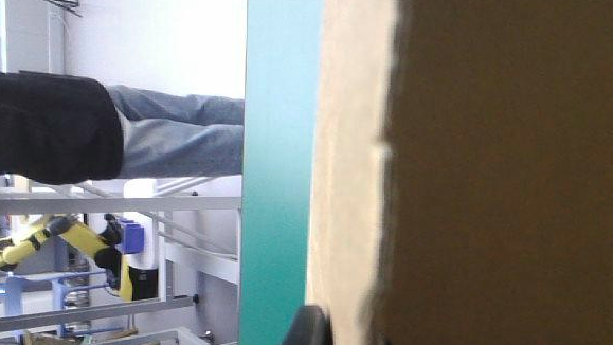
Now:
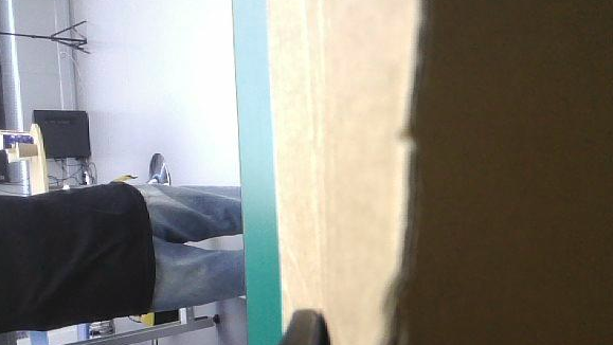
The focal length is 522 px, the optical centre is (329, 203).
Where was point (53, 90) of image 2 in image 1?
[41, 51]
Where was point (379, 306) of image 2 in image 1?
moved
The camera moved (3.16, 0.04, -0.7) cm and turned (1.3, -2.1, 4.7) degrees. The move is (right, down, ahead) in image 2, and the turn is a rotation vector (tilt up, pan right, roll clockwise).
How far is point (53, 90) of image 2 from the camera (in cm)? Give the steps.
In image 1: (41, 51)
Lens distortion: small
With the camera's turn undone = (41, 51) rotated by (-1.3, 2.1, -4.7) degrees = (56, 89)
Parallax in x = 56 − 53 = 3 px, too small to triangulate
Estimated depth ≈ 444.2 cm
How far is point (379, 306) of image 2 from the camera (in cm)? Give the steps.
In image 1: it moved, so can't triangulate
Estimated depth ≈ 10.6 cm
